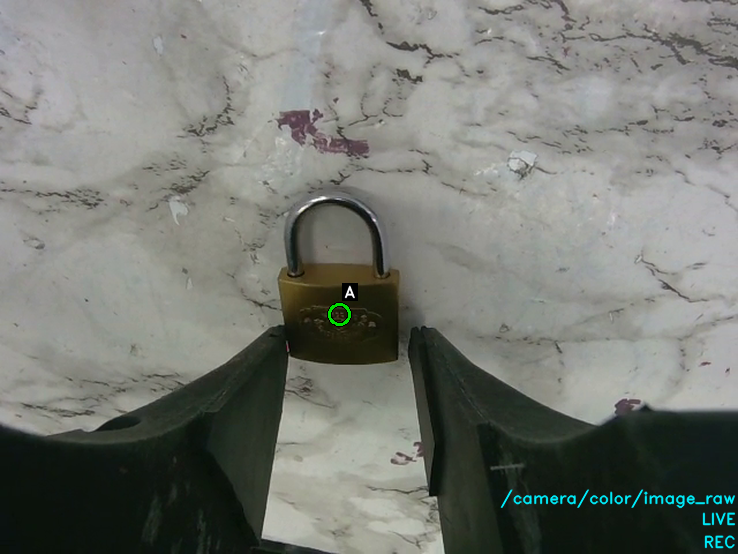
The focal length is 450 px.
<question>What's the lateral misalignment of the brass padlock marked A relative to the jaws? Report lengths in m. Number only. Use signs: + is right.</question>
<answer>-0.005</answer>
